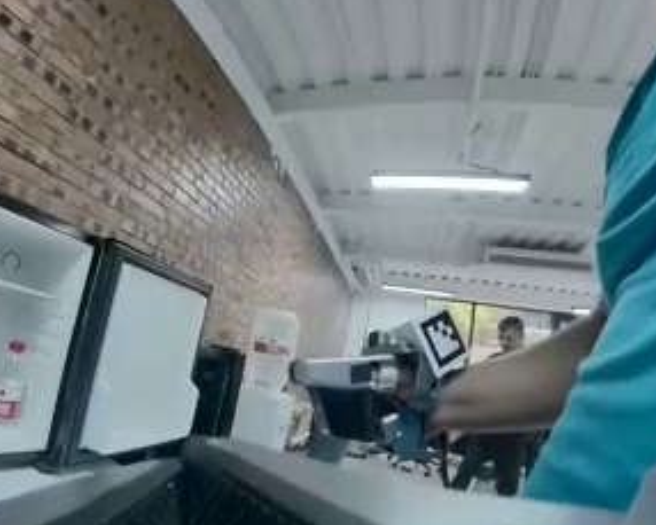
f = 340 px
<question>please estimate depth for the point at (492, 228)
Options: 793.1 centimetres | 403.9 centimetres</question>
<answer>403.9 centimetres</answer>
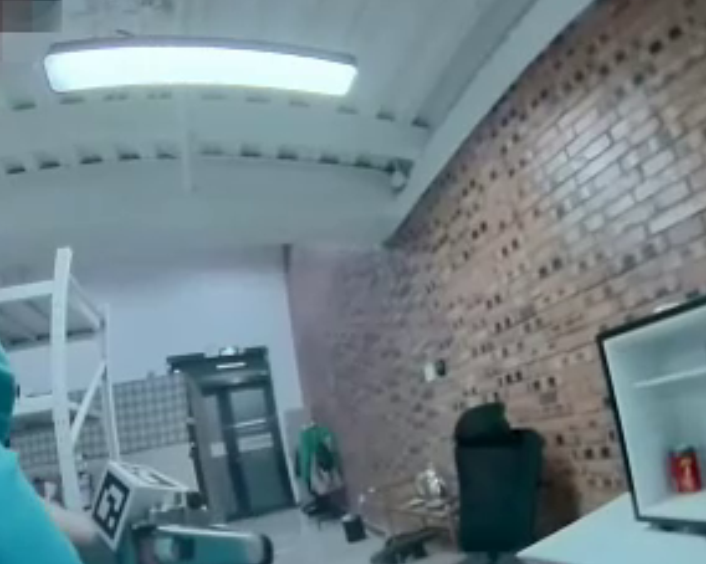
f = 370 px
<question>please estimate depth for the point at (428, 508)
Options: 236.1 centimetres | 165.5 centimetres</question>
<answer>165.5 centimetres</answer>
